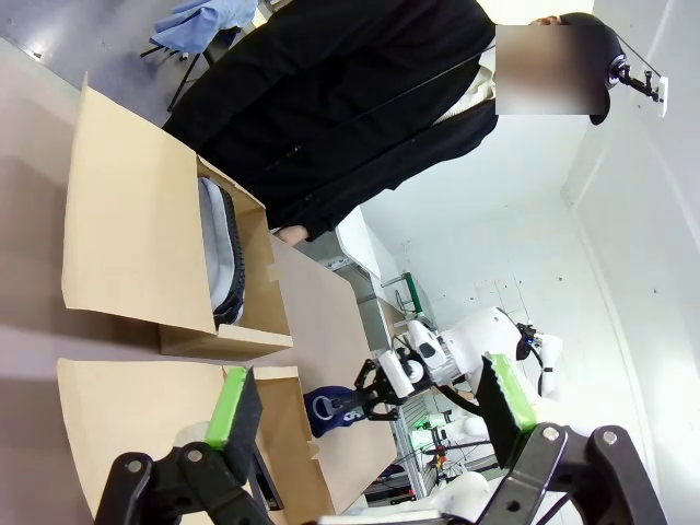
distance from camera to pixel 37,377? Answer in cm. 26 centimeters
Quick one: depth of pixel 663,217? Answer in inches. 86 inches
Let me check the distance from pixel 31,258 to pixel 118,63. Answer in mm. 1892 millimeters
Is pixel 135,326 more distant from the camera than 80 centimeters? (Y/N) N
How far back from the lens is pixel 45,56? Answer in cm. 112 centimeters
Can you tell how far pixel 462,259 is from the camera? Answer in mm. 3768 millimeters
